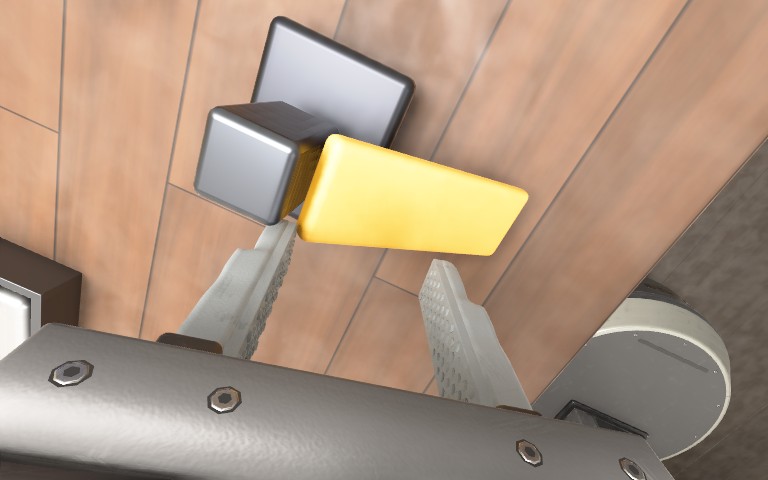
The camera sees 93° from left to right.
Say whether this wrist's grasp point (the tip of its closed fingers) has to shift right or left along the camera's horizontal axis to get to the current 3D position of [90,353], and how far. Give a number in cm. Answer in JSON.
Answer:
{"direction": "left", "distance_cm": 3.4}

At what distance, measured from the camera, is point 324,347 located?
0.295m

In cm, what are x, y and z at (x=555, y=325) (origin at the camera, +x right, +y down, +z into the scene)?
(12.2, 6.1, 25.9)

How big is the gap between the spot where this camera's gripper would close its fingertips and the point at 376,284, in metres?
0.116

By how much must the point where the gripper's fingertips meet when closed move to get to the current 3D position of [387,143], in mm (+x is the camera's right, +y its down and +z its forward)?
(11, -61, 43)

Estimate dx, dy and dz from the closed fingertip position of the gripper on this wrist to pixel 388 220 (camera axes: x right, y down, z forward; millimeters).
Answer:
(11, -18, 9)

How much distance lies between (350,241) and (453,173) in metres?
0.057

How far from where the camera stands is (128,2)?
8.42 inches

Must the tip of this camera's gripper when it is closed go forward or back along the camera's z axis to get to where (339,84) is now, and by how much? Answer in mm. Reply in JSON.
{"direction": "forward", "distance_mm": 33}

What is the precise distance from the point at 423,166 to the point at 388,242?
0.127ft

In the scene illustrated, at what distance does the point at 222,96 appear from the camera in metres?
0.228

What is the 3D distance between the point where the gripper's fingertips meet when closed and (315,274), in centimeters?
12.5

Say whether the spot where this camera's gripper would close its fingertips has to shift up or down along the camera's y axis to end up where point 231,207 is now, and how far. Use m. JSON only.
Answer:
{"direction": "up", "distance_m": 0.021}

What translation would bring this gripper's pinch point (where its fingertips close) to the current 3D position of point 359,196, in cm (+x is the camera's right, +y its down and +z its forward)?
(0.0, -2.6, -0.7)

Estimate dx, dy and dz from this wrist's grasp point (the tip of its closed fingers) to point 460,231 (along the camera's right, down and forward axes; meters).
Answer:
(0.050, -0.013, 0.040)

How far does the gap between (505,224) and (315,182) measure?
0.121 metres

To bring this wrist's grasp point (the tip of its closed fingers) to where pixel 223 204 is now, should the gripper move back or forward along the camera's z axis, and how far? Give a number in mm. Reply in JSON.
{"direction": "back", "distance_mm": 20}

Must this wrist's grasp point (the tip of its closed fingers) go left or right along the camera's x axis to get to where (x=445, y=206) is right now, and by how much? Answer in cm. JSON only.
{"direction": "right", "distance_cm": 3.9}

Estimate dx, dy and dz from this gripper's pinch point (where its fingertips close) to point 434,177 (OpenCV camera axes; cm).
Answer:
(3.2, -3.6, 0.8)

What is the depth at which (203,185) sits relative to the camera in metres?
0.130
